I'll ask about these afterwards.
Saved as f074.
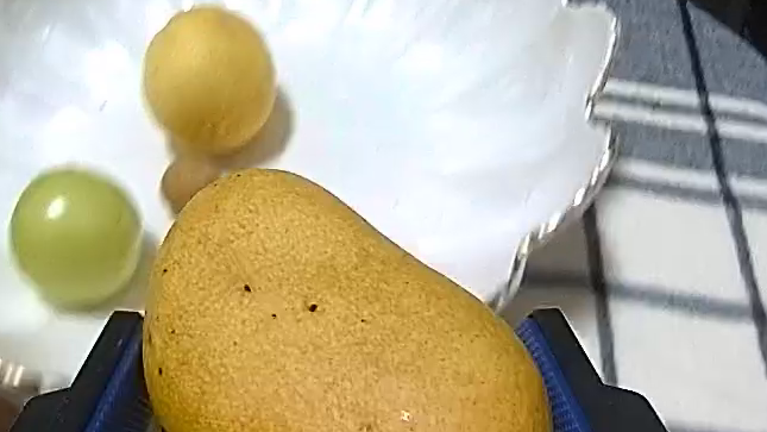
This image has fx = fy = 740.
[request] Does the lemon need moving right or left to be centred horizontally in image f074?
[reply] right
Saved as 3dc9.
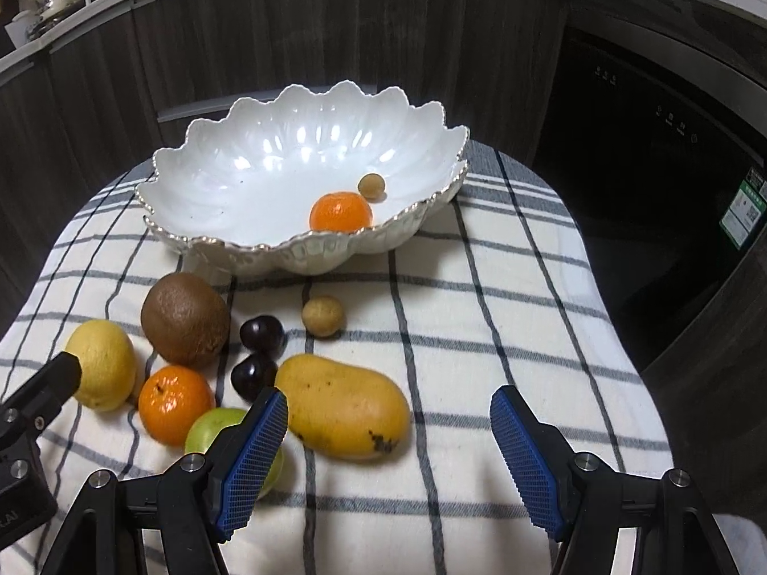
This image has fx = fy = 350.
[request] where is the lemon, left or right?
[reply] left
